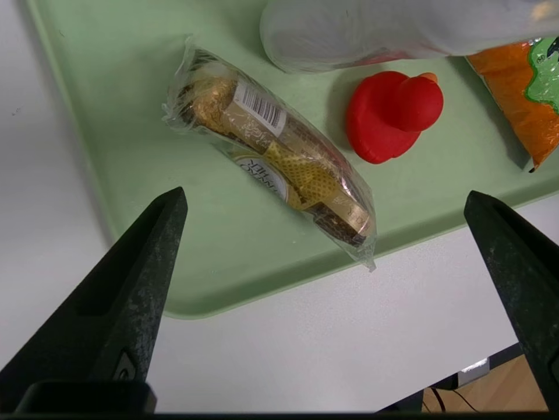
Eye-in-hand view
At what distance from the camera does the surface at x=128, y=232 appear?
100 millimeters
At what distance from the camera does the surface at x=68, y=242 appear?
184 millimeters
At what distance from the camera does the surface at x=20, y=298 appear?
184 millimeters
